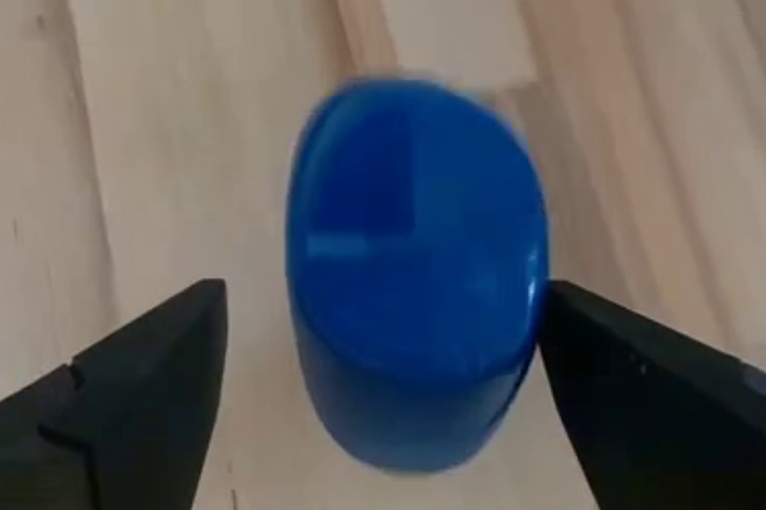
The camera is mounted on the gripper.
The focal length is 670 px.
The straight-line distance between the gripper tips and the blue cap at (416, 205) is 2.1 centimeters.
